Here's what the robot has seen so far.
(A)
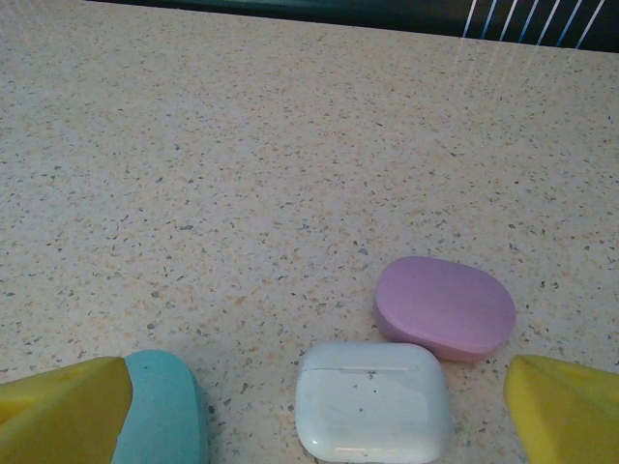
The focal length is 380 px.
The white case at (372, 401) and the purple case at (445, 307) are 5.0 cm apart.
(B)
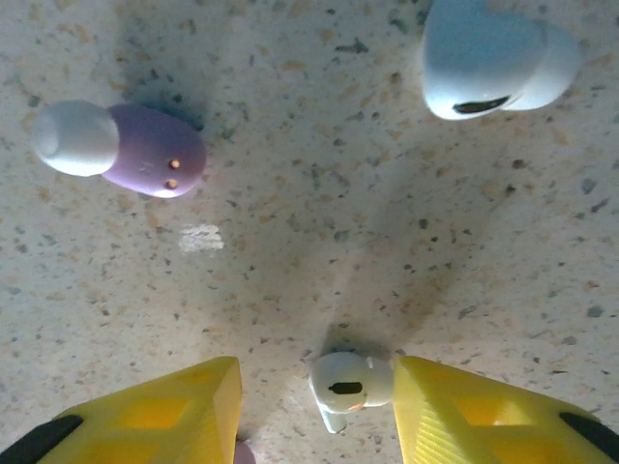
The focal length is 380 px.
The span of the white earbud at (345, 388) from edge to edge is 1.5 cm.
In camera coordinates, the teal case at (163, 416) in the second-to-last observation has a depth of 13.5 cm.
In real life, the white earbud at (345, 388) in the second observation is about 2.1 cm long.
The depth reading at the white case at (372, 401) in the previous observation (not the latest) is 14.0 cm.
